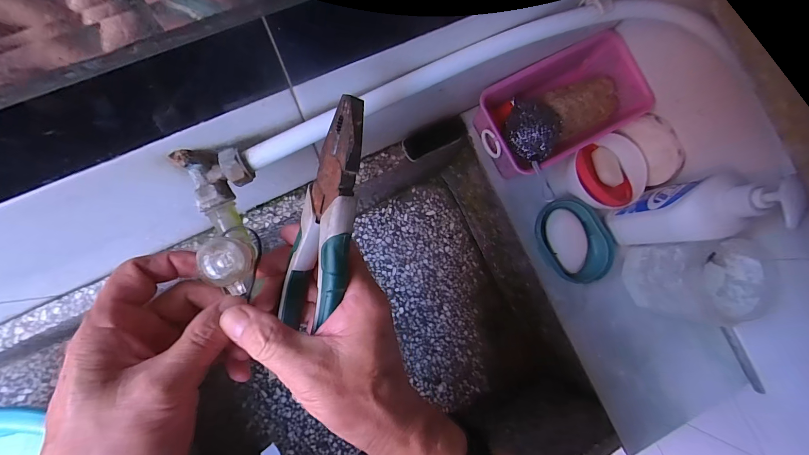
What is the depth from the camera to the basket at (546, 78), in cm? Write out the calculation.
Edge pixels: (482, 144), (636, 62)
Actual size parallel to the image plane: about 21.6 cm
Apparent size = sqrt((636 - 482)^2 + (144 - 62)^2) = 174 px
Focal length: about 340 px
Distance = focal length * actual size / apparent size = 340 * 21.6 / 174 = 42.2 cm
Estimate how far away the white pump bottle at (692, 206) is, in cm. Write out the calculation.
Edge pixels: (605, 222), (805, 192)
Actual size parallel to the image plane: about 21.9 cm
Apparent size = sqrt((805 - 605)^2 + (222 - 192)^2) = 202 px
Distance = focal length * actual size / apparent size = 340 * 21.9 / 202 = 36.9 cm
